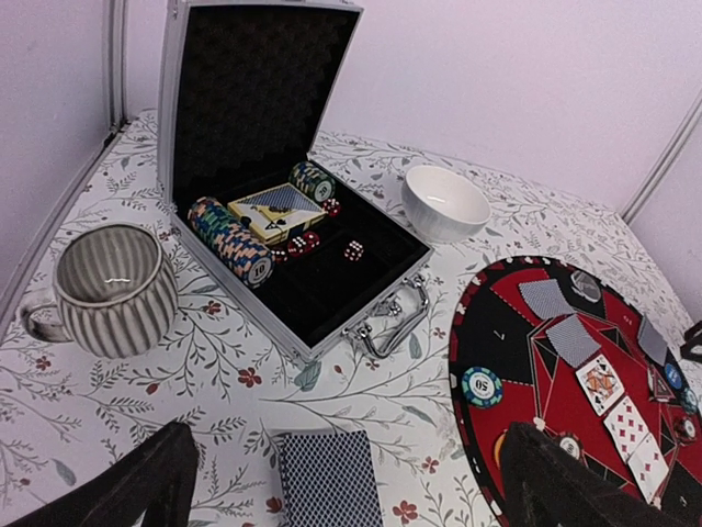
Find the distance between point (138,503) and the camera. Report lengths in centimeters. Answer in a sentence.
The camera is 6.2 centimetres from point (138,503).

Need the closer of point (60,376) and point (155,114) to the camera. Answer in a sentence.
Point (60,376) is in front.

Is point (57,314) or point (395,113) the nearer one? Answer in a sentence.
The nearer one is point (57,314).

